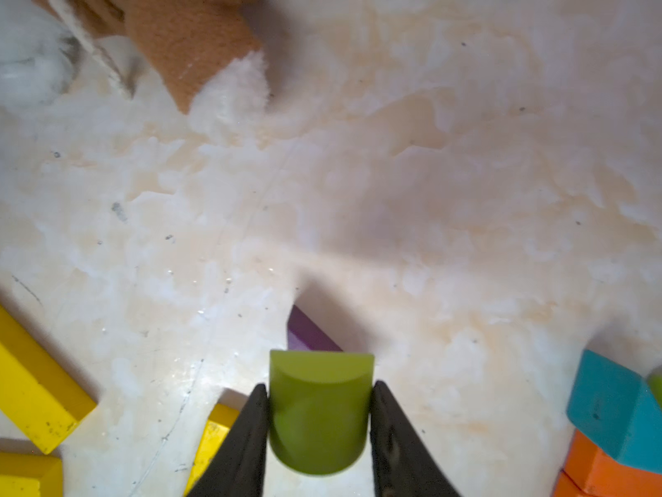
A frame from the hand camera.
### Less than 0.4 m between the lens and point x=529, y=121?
yes

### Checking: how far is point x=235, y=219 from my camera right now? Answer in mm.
157 mm or so.

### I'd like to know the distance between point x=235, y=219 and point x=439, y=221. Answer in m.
About 0.117 m apart.

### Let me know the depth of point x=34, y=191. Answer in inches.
I'd say 5.9 in.

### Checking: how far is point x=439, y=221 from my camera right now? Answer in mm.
Estimated at 164 mm.

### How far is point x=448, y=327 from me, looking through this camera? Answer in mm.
Estimated at 169 mm.

